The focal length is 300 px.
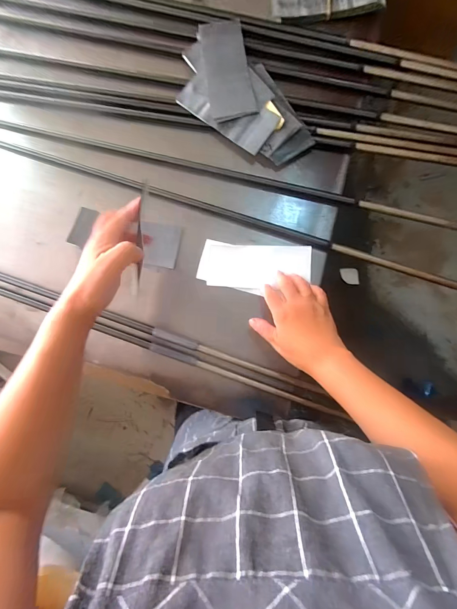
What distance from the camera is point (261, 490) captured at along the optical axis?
214mm

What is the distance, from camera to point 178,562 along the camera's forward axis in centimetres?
18.0

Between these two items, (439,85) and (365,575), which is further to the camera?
(439,85)

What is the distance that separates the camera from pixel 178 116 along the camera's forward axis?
0.485m

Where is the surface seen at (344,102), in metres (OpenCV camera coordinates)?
(0.183, -0.320, 0.474)

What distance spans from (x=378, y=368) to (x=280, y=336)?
978mm

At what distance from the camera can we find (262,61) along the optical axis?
18.67 inches

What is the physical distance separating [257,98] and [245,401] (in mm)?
473

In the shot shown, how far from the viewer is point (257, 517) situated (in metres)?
0.197

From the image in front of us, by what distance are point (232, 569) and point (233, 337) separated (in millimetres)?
400

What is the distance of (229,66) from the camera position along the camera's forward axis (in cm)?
47.1

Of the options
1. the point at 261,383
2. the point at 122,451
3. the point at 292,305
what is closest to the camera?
the point at 292,305

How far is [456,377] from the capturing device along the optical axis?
1092 millimetres

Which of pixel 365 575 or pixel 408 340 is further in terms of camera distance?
pixel 408 340

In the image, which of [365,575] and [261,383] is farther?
[261,383]

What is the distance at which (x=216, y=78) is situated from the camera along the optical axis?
0.471m

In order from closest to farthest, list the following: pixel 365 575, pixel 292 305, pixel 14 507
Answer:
pixel 365 575 < pixel 14 507 < pixel 292 305

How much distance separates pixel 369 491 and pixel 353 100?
532mm

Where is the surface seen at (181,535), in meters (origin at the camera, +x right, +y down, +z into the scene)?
(-0.031, 0.150, 0.194)

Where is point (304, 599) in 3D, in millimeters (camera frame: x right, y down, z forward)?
(39, 151, 153)

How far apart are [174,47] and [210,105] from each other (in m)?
0.121

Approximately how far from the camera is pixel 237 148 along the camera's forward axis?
483 millimetres

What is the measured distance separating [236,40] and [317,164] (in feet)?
0.763
